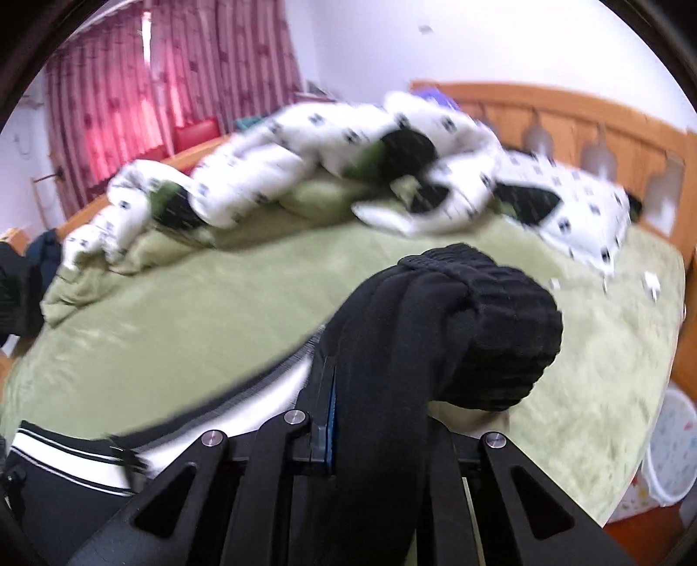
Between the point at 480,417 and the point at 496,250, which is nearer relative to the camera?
the point at 480,417

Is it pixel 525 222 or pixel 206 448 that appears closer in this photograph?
pixel 206 448

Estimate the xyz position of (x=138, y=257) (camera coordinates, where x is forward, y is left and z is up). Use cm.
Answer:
(52.8, 55.6, 10.2)

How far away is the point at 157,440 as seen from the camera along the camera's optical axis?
0.20 metres

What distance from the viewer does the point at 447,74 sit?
2.729 ft

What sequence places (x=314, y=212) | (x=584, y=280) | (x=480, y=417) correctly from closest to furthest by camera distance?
(x=480, y=417) < (x=584, y=280) < (x=314, y=212)

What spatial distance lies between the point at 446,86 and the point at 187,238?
1.13 meters

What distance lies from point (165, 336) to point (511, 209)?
75.5 cm

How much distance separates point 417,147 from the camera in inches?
18.10

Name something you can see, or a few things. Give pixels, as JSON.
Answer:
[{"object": "wooden headboard", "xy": [588, 122]}, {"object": "white patterned bin", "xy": [671, 453]}]

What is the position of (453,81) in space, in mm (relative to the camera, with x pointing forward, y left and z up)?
(806, -423, 912)

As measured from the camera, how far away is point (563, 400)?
0.664ft

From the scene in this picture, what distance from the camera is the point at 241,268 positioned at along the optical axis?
49.7 cm

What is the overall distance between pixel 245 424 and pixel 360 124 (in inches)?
20.36

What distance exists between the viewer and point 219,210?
1.592ft

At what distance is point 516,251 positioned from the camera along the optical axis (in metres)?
0.43

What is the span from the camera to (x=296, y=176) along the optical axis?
505mm

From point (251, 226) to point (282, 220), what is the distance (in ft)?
0.24
